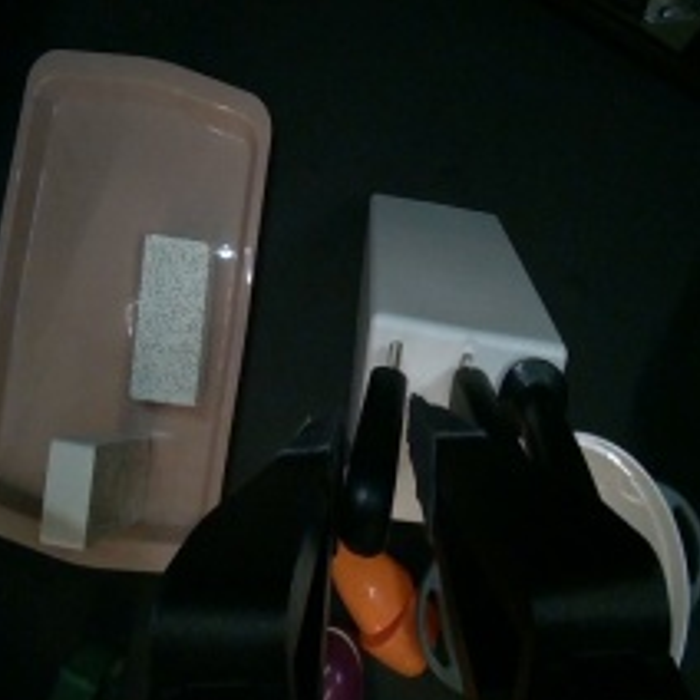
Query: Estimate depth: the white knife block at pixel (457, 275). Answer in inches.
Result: About 8.7 inches.
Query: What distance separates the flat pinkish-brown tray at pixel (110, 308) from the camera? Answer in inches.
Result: About 12.4 inches.
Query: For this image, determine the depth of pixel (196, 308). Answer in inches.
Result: About 11.6 inches.
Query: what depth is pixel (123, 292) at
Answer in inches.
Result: About 12.4 inches.
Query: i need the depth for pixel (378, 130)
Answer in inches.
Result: About 13.0 inches.
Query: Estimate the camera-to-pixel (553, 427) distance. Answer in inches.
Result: About 6.2 inches.
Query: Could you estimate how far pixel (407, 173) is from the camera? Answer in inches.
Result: About 12.9 inches.
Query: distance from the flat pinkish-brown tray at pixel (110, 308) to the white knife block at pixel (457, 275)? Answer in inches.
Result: About 8.4 inches.
